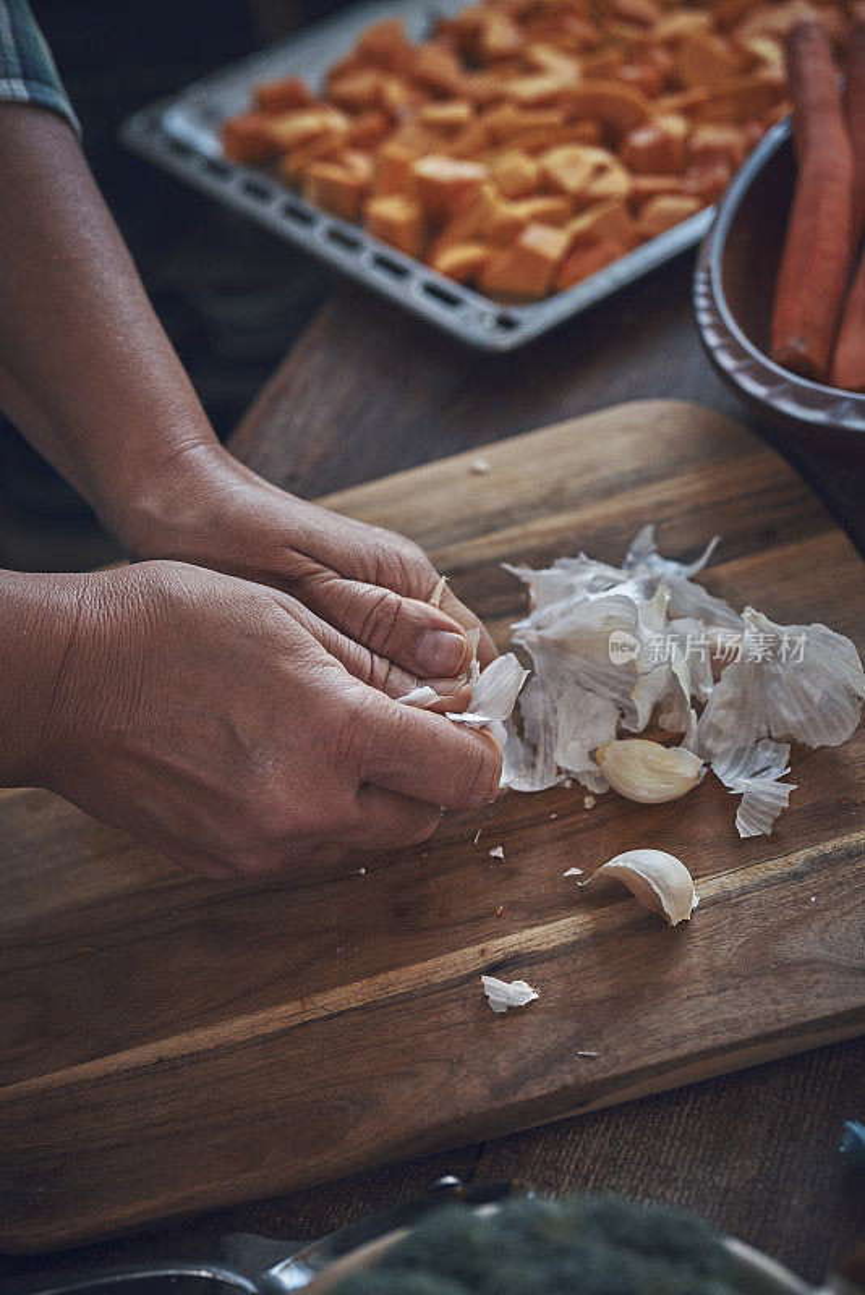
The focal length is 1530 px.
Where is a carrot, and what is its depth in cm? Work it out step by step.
Position in the image: (813, 211)
Edge pixels: (810, 376), (820, 26)
Apparent size = sqrt((820 - 810)^2 + (376 - 26)^2) = 350 px
Real size ≈ 15.0 cm
Distance from the camera = focal length * real size / apparent size = 1530 * 15.0 / 350 = 65.6 cm
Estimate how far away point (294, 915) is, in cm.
57.1
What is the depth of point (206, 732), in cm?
54.6
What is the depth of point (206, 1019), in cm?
55.3
